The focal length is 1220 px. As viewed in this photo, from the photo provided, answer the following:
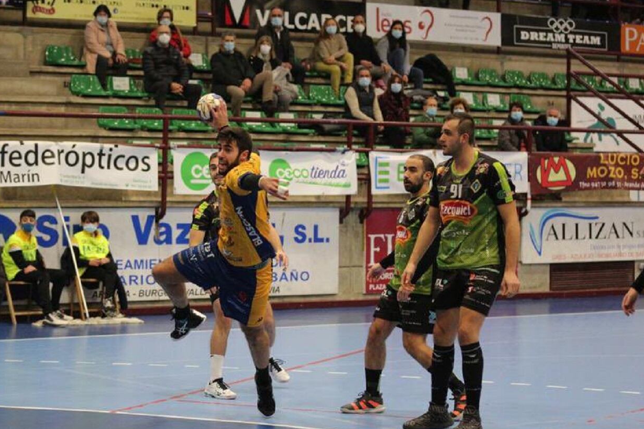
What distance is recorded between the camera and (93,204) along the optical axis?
1787 cm

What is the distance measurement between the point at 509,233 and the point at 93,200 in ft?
33.6

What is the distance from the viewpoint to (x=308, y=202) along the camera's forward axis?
19.5 m

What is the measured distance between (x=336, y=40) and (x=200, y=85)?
341 cm

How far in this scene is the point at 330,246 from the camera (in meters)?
19.9

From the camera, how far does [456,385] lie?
1005cm

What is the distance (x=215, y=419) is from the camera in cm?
971

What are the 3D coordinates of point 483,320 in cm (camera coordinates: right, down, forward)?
(117, 77, 894)

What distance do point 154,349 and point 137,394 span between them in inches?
129

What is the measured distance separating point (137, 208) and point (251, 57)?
189 inches

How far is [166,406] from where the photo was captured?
10.3 m

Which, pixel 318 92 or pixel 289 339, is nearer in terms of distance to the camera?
pixel 289 339

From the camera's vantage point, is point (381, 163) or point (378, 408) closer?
point (378, 408)

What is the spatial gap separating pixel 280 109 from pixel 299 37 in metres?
3.12

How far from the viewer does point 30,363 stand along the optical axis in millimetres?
12989

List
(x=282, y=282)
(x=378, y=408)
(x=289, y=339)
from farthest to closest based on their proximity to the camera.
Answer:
(x=282, y=282) → (x=289, y=339) → (x=378, y=408)

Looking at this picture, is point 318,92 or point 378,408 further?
point 318,92

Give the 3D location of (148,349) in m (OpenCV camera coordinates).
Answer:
(-2.03, 1.57, 14.29)

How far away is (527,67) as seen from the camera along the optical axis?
27.3 m

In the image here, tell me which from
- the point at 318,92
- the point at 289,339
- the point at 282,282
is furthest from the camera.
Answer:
the point at 318,92

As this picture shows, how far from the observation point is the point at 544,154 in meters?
21.3

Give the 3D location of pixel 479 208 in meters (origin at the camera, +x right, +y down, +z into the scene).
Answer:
(1.15, -0.05, 8.99)

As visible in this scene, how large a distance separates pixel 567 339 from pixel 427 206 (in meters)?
6.47
